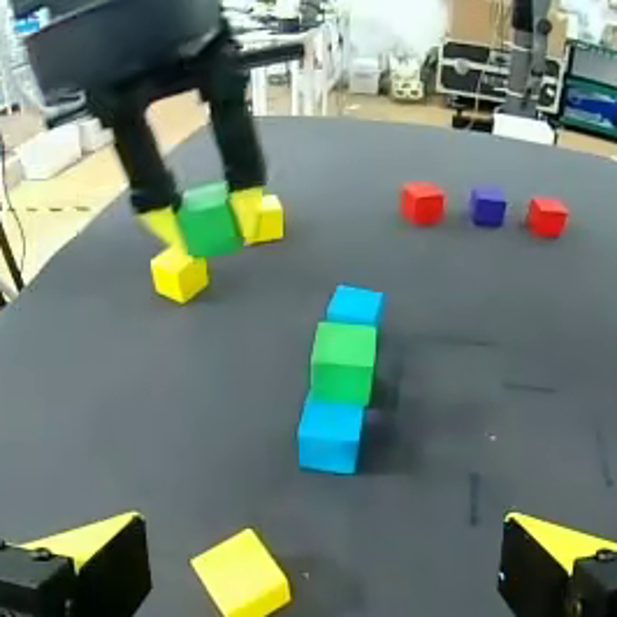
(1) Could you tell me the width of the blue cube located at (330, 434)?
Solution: 2.9 cm
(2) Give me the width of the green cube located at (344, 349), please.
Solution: 3.0 cm
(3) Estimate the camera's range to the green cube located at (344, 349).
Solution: 23.8 cm
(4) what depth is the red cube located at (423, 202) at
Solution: 43.9 cm
